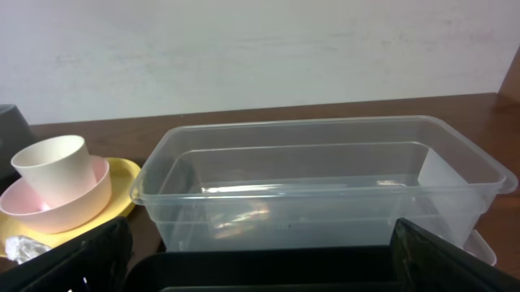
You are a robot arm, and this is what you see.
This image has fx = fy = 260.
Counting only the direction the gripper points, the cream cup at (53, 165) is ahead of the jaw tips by 182 mm.
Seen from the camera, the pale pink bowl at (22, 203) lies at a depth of 309 mm.
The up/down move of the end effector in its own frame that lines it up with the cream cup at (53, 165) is 71 mm down.
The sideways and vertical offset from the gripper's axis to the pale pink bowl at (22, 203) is 280 mm to the left and 121 mm down.
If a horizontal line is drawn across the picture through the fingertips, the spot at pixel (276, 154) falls above it.
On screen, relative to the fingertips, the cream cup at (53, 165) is higher.
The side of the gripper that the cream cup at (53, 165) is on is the left.
